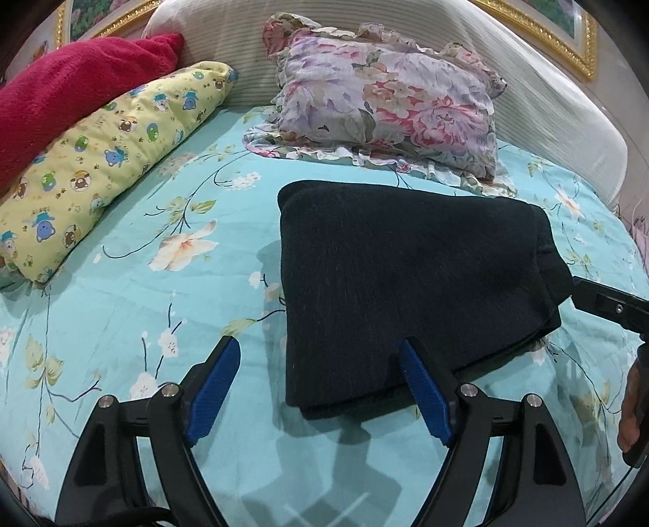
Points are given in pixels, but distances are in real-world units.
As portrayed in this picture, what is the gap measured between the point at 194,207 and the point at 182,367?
0.600 feet

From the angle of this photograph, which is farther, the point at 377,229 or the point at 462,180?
the point at 462,180

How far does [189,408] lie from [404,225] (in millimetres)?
158

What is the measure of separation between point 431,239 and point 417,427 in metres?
0.128

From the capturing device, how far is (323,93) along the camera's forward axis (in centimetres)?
29.9

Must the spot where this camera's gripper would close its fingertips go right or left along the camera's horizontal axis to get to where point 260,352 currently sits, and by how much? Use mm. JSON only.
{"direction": "left", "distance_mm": 40}

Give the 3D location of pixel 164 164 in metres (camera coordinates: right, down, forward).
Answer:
(-0.251, -0.176, 0.323)

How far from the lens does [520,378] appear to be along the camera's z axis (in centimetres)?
15.4

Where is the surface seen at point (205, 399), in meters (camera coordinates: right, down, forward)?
(-0.041, 0.045, 0.075)

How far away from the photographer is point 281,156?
1.092ft

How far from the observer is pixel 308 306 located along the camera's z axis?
13.1 centimetres

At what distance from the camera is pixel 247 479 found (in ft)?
0.354

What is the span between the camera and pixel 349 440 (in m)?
0.130

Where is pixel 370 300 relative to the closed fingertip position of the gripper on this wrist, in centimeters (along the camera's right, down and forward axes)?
(2.9, -2.0, 0.7)

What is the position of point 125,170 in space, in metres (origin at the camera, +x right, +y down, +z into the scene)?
(-0.268, -0.142, 0.248)

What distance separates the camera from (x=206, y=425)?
71mm

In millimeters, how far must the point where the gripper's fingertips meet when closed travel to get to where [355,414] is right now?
61

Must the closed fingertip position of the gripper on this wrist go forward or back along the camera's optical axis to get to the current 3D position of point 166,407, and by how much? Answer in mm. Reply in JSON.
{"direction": "back", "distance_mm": 70}

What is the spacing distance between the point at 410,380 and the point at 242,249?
6.99 inches

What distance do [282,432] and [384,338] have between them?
0.085 m

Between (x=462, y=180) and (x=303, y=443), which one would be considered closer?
(x=303, y=443)

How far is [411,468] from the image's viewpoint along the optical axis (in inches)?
4.60

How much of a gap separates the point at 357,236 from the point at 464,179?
29.8 centimetres

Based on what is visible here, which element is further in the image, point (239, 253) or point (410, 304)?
point (239, 253)

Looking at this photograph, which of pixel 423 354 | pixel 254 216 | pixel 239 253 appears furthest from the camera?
pixel 254 216

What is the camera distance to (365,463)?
121 millimetres

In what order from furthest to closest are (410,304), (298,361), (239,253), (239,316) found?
(239,253)
(239,316)
(410,304)
(298,361)
